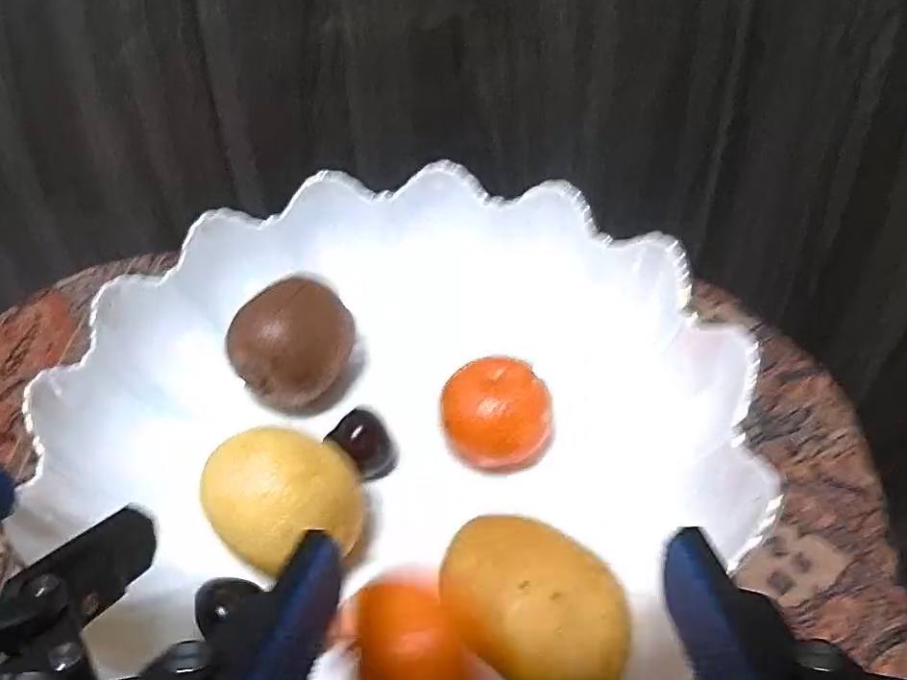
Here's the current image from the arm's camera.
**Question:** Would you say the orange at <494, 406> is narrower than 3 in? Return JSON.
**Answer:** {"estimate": true}

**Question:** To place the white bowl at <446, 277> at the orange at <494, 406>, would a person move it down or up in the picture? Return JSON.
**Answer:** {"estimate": "down"}

